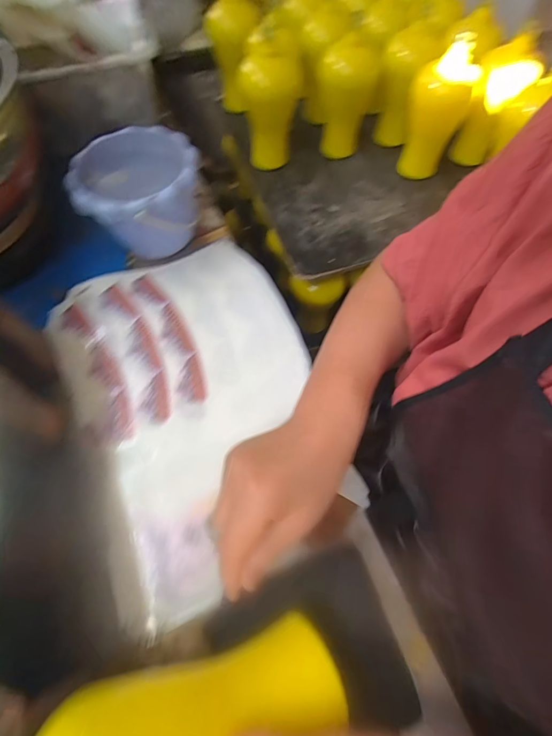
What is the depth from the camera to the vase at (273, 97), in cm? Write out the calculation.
Edge pixels: (263, 24), (263, 171)
Physical span across the line of sight ≈ 28.4 cm
Span in pixels = 171 - 24 = 147 px
Focal length ≈ 350 px
Distance = focal length · physical span / span in pixels = 350 · 28.4 / 147 = 67.6 cm
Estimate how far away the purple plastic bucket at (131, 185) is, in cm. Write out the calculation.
Edge pixels: (64, 186), (199, 186)
Physical span across the line of sight ≈ 18.4 cm
Span in pixels = 199 - 64 = 135 px
Distance = focal length · physical span / span in pixels = 350 · 18.4 / 135 = 47.7 cm
